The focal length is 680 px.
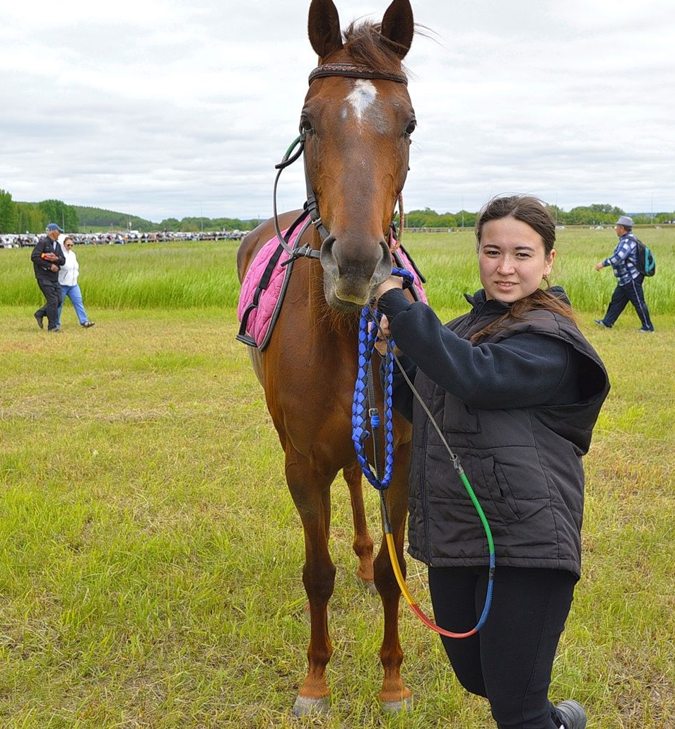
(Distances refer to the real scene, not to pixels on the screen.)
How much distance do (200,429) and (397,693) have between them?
3948 millimetres

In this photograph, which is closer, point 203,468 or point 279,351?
point 279,351

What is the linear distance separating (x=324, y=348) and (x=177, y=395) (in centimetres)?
543

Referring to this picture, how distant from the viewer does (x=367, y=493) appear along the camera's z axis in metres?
5.00

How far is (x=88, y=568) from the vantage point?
3806 millimetres

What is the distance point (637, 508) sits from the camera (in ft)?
15.2

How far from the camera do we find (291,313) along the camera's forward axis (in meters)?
2.77

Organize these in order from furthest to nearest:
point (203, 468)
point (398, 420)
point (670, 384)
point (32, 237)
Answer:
point (32, 237), point (670, 384), point (203, 468), point (398, 420)

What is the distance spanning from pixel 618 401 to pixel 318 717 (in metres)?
5.49

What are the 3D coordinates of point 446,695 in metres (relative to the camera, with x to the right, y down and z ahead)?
(0.46, 1.41, 2.89)

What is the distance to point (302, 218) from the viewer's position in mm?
3329

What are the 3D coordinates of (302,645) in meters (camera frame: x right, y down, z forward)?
(-0.17, 1.37, 3.29)

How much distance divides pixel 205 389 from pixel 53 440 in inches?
86.7

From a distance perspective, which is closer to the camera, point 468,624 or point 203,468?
point 468,624

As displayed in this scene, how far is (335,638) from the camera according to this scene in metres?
3.35

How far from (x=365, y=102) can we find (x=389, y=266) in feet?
1.87

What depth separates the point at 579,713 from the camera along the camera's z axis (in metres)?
2.37

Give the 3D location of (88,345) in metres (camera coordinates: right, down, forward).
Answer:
(-3.96, -0.30, 10.78)

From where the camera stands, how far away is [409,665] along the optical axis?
316 cm

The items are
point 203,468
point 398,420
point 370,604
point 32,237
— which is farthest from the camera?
point 32,237

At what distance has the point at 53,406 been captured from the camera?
725 cm

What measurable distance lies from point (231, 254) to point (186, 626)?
808 inches

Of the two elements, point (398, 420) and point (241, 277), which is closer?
point (398, 420)
